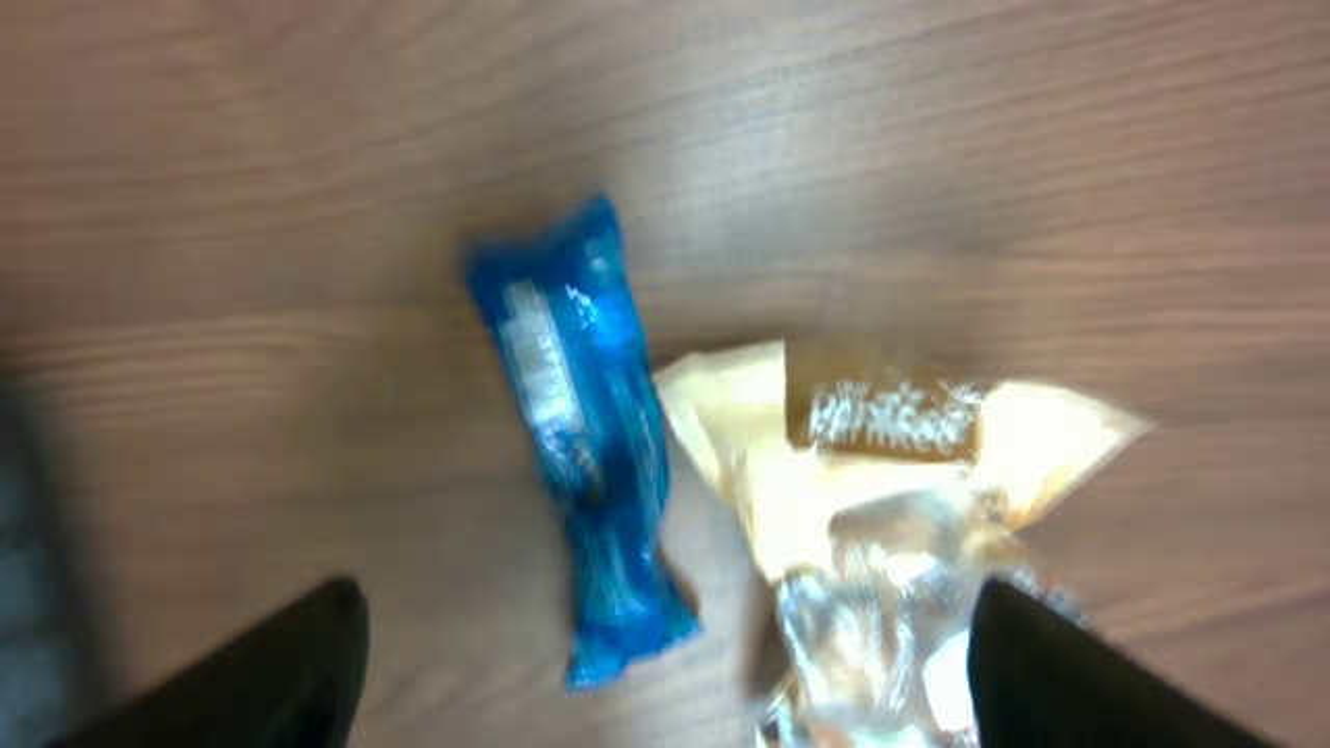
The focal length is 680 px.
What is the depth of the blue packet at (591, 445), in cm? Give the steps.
Physical size ~ 17.2 cm
Endpoints: (538, 235), (646, 658)
Size in the image = sqrt((646 - 538)**2 + (658 - 235)**2) = 437 px
Depth = focal length * physical size / size in the image = 680 * 17.2 / 437 = 26.8 cm
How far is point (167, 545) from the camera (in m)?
0.290
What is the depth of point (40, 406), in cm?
27.4
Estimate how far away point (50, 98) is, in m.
0.248
